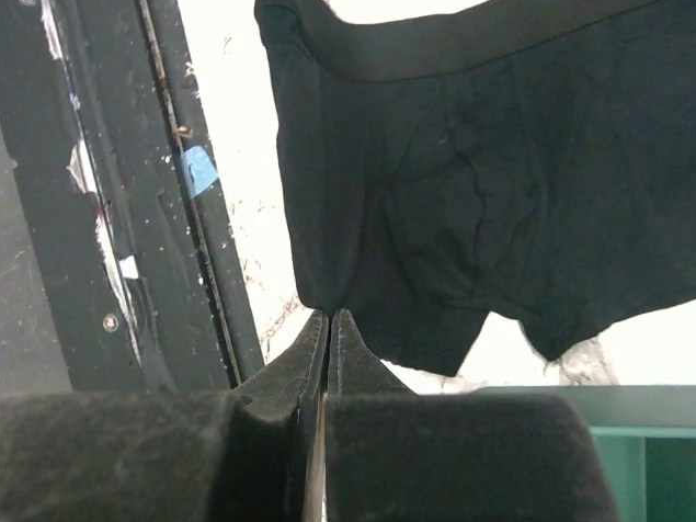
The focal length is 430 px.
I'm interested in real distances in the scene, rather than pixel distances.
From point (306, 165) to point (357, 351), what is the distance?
0.532ft

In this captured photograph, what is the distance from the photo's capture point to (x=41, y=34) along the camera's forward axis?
306 millimetres

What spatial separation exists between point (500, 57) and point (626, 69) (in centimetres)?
7.2

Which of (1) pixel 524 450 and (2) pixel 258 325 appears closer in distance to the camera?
(1) pixel 524 450

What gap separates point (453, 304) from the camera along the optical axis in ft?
0.896

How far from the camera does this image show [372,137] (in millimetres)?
267

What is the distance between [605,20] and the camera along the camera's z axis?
0.816 ft

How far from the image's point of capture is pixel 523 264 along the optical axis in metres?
0.264

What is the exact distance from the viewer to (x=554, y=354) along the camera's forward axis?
0.881ft

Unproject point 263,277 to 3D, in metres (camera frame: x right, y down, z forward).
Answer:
(-0.058, 0.012, 0.294)

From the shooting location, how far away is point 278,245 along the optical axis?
0.957 feet

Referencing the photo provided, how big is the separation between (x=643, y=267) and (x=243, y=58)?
0.938 ft

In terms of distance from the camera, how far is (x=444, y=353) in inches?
10.86

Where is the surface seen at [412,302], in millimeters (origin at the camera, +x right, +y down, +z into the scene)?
(41, 26, 275)

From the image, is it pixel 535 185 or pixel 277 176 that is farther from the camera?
pixel 277 176

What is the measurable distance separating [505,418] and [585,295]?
26.5cm

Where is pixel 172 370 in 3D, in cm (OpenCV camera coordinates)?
(-12.6, 7.8, 30.8)

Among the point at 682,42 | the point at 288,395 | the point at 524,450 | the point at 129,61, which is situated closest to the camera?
the point at 524,450

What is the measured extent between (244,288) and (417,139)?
15.2 cm

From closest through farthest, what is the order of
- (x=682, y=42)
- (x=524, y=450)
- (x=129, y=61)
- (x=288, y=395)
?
1. (x=524, y=450)
2. (x=288, y=395)
3. (x=682, y=42)
4. (x=129, y=61)

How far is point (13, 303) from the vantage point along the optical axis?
0.322 metres

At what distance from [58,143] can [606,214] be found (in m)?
0.372
